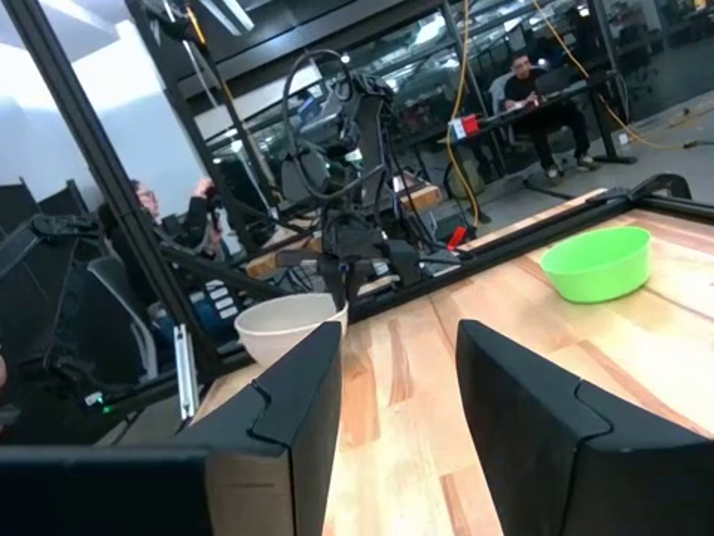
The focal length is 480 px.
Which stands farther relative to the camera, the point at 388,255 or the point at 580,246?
the point at 388,255

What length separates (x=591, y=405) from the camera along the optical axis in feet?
0.219

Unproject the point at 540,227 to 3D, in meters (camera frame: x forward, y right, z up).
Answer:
(0.800, 0.305, 0.068)

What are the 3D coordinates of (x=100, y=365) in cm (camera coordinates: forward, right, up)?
(87.4, -46.1, -17.5)

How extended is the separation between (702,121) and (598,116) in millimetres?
864

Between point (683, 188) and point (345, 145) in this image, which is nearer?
point (345, 145)

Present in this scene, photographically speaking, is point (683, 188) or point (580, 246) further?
point (683, 188)

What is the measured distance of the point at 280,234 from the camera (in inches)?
82.44

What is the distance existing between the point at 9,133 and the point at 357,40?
2495mm

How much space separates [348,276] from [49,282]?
0.604 meters

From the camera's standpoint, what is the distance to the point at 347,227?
643mm

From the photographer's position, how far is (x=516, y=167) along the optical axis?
3958 millimetres

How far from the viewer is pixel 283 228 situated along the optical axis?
2.118 metres

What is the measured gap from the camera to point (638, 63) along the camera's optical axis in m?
3.871

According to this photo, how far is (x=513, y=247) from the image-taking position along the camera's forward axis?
766 mm

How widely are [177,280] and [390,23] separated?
3.695m

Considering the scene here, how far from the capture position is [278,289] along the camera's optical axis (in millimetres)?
784

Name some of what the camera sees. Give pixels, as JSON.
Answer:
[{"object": "off-white bowl", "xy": [287, 323]}]
